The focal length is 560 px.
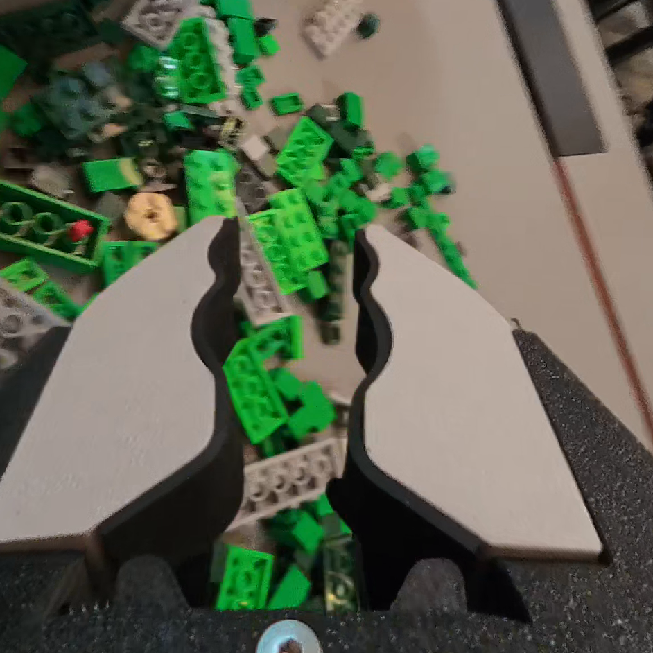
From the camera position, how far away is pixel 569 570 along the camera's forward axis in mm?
65

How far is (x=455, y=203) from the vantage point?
0.992 feet

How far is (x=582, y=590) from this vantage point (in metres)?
0.063

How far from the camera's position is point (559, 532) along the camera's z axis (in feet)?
0.223

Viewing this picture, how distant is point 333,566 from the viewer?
0.195m

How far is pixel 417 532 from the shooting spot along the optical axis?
70 millimetres

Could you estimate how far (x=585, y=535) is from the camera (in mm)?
68

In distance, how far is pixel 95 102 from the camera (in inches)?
6.17

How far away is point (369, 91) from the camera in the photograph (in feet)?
0.893
